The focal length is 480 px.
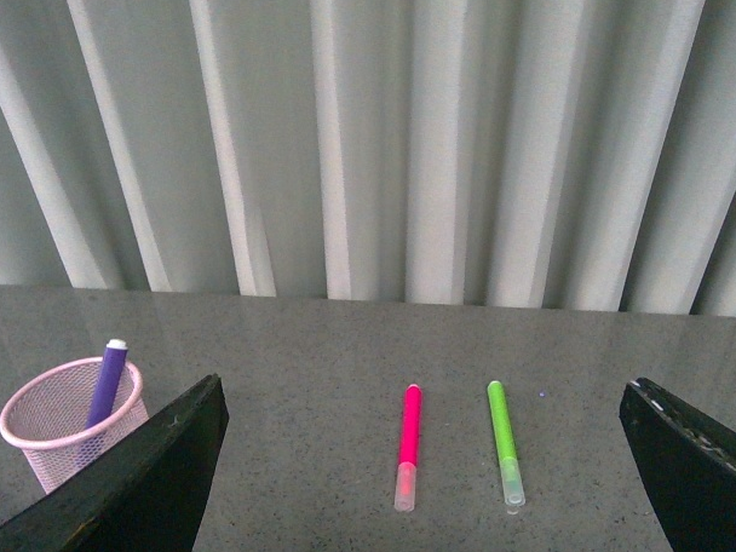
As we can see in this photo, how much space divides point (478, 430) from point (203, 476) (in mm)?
388

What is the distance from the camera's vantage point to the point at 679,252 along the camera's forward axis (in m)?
0.572

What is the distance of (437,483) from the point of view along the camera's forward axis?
39.0 cm

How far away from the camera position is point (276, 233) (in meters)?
0.639

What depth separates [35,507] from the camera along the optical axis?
0.213 feet

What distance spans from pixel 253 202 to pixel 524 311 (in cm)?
37.2

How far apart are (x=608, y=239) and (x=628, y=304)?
12.4 cm

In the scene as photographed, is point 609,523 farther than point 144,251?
No

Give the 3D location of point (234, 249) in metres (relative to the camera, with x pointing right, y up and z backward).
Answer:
(-0.176, 0.034, -0.639)

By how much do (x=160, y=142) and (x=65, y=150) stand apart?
4.91 inches

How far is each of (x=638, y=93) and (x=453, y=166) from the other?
203 mm

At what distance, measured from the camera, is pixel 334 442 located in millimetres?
432

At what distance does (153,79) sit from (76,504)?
586 millimetres

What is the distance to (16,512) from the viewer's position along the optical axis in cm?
38.0

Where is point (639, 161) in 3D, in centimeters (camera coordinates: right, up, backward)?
(29.5, 12.4, -51.6)

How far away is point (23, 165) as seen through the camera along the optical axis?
640mm

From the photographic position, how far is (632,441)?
0.094 m

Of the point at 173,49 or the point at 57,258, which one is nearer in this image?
the point at 173,49

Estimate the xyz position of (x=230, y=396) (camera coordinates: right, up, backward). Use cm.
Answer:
(-14.0, -12.3, -49.0)

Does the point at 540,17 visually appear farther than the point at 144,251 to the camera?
No

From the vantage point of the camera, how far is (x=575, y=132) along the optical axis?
1.769 feet

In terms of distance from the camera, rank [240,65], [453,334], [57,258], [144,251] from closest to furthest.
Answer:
[240,65] < [453,334] < [144,251] < [57,258]

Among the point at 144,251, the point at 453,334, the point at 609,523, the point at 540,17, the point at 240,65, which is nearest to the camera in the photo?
the point at 609,523
